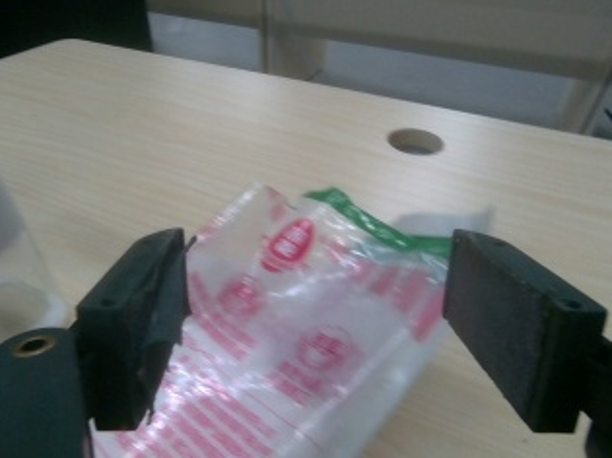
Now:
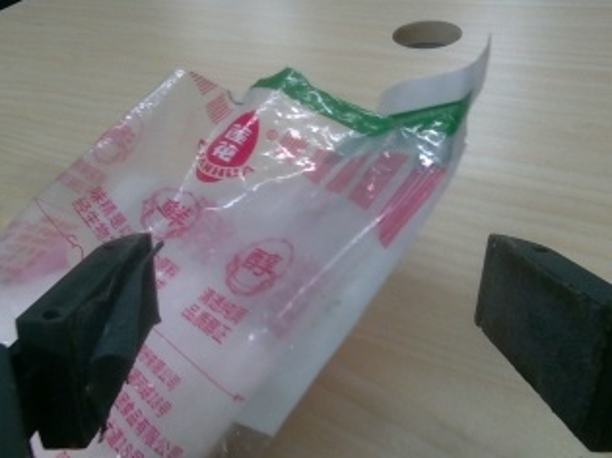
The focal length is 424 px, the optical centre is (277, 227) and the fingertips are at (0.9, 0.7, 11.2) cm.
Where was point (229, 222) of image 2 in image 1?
[292, 307]
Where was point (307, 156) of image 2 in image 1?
[351, 260]
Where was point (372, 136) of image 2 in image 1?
[401, 252]
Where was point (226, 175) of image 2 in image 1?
[286, 268]
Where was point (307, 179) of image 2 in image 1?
[352, 280]
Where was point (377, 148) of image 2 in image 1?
[407, 262]
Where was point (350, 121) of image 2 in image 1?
[384, 237]
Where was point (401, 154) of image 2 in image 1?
[428, 266]
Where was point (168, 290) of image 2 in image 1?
[250, 359]
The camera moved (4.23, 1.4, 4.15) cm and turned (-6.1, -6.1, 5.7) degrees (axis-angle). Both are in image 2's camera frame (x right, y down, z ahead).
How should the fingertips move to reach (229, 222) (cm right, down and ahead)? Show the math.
Match in image 1: (292, 307)
Lens distortion: small
Without the rotation = (292, 307) rotated by (6.1, 6.1, -5.7) degrees = (343, 258)
Disparity in x = 343 - 229 = 114 px
Pixels from centre = 343 - 277 = 66 px
Depth = (focal length × move right - pixels from centre × move ahead) / disparity = (424 × 4.23 - 66 × 4.15) / 114 = (1793.52 - 273.9) / 114 = 1519.62 / 114 = 13.3 cm
Right of the camera = (x - centre x) × depth / focal length = (229 - 277) × 13.3 / 424 = -1.5 cm
Down from the camera = (y - centre y) × depth / focal length = (222 - 227) × 13.3 / 424 = -0.2 cm
From the fingertips = (right, down, depth) - fingertips = (-1.5, -0.2, 13.3) - (0.9, 0.7, 11.2) = (-2.4, -0.9, 2.1) cm
Would closing now pinch that exact spot? no
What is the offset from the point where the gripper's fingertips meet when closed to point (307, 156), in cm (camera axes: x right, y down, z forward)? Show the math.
Match in image 1: (351, 260)
Lens distortion: small
Without the rotation = (351, 260) rotated by (6.1, 6.1, -5.7) degrees = (399, 205)
Disparity in x = 399 - 307 = 92 px
Pixels from centre = 399 - 277 = 122 px
Depth = (focal length × move right - pixels from centre × move ahead) / disparity = (424 × 4.23 - 122 × 4.15) / 92 = (1793.52 - 506.3) / 92 = 1287.22 / 92 = 14.0 cm
Right of the camera = (x - centre x) × depth / focal length = (307 - 277) × 14.0 / 424 = 1.0 cm
Down from the camera = (y - centre y) × depth / focal length = (156 - 227) × 14.0 / 424 = -2.3 cm
From the fingertips = (right, down, depth) - fingertips = (1.0, -2.3, 14.0) - (0.9, 0.7, 11.2) = (0.1, -3.0, 2.8) cm
Would closing now pinch that exact spot? no
